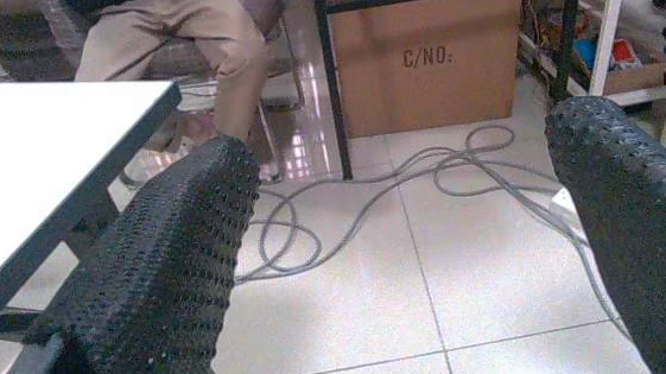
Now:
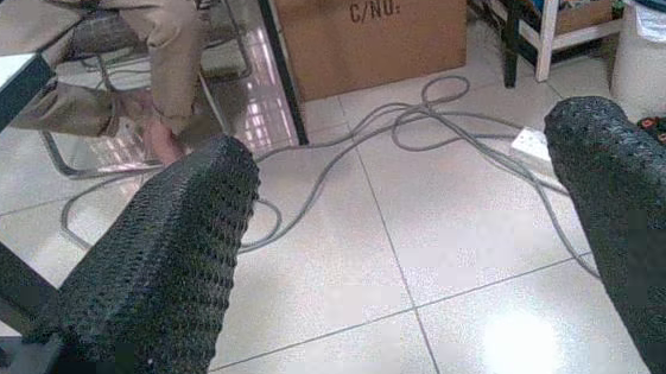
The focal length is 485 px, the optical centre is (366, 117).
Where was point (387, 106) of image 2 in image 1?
[431, 149]
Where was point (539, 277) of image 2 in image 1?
[572, 335]
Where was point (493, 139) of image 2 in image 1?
[534, 192]
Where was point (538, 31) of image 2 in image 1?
[586, 89]
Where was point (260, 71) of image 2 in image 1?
[308, 105]
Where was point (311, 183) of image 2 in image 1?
[352, 217]
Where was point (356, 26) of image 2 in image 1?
[408, 71]
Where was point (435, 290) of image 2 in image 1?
[465, 335]
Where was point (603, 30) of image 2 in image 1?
[654, 94]
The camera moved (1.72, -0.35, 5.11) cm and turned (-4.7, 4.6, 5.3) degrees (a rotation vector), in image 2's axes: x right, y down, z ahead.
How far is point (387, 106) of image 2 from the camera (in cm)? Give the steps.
Same point in image 1: (431, 149)
Lens distortion: small
Corrected for the turn = (431, 149) rotated by (4.7, -4.6, -5.3) degrees = (392, 105)
Disparity in x = 392 − 387 = 5 px, too small to triangulate
Depth by eye ≈ 131.1 cm
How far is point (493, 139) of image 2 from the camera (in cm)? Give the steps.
Same point in image 1: (534, 192)
Lens distortion: small
Corrected for the turn = (534, 192) rotated by (4.7, -4.6, -5.3) degrees = (495, 137)
Disparity in x = 495 − 493 = 2 px, too small to triangulate
Depth by eye ≈ 117.2 cm
